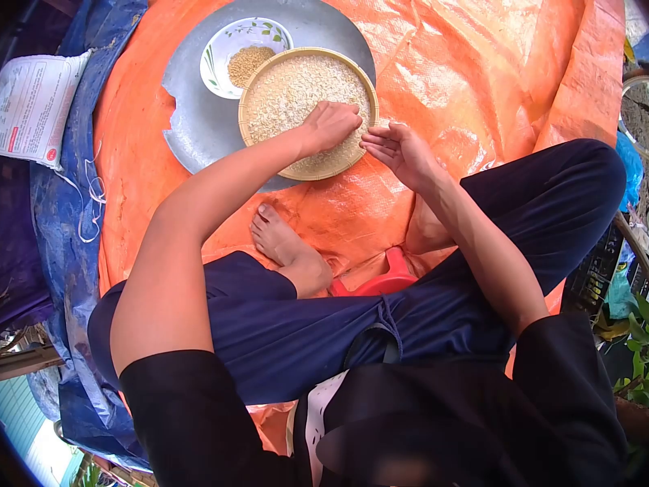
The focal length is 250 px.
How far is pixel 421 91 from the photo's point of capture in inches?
18.44

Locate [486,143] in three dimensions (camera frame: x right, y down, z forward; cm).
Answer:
(41.8, -25.7, 50.8)

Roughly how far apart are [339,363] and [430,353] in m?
0.127

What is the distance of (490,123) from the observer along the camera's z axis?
0.484 metres

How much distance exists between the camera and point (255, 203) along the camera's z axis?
0.550 meters

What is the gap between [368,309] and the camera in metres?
0.364

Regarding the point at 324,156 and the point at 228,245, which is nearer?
the point at 324,156

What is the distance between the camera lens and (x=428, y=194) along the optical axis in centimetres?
32.7

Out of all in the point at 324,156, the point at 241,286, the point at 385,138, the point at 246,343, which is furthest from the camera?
the point at 324,156

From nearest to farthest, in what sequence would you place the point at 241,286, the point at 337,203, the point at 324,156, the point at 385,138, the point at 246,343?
the point at 246,343 → the point at 241,286 → the point at 385,138 → the point at 324,156 → the point at 337,203

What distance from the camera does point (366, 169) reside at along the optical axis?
543 mm

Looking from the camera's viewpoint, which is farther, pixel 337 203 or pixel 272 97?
pixel 337 203

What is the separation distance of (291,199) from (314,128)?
0.655 feet

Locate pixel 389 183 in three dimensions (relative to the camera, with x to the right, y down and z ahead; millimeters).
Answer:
(151, -138, 554)

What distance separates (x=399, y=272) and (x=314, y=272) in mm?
181

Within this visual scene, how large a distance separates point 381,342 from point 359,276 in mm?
281

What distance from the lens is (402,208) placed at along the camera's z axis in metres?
0.564

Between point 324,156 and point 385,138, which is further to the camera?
point 324,156

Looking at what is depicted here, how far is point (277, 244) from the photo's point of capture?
535 millimetres

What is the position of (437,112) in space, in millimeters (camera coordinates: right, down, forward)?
(261, -304, 481)

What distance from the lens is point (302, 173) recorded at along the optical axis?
1.593 feet

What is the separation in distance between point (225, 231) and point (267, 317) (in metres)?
0.338

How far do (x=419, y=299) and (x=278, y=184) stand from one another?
35.8 centimetres
